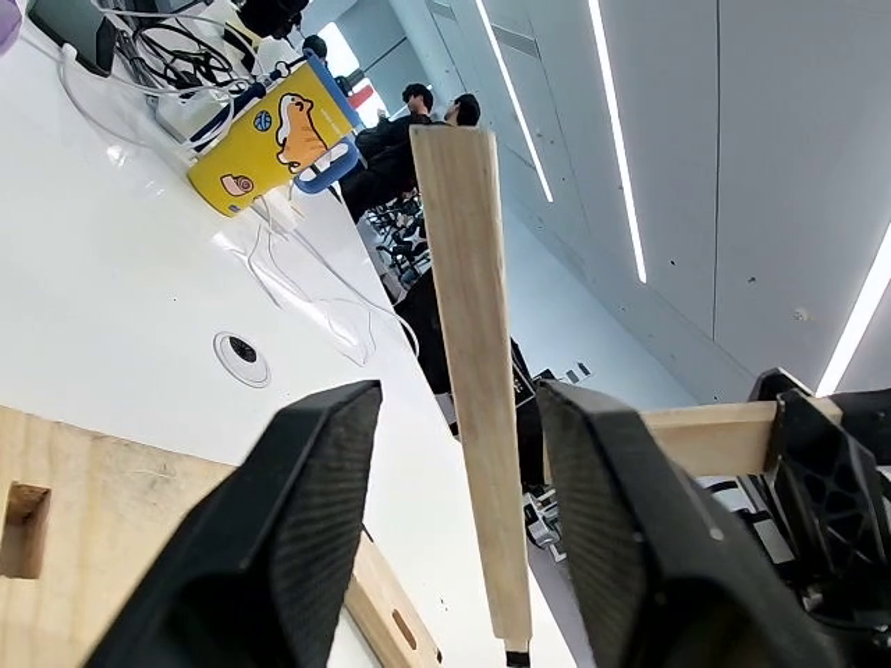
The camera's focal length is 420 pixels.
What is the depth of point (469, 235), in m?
0.092
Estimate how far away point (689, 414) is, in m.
0.142
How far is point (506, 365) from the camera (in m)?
0.102
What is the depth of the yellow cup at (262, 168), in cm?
51.9
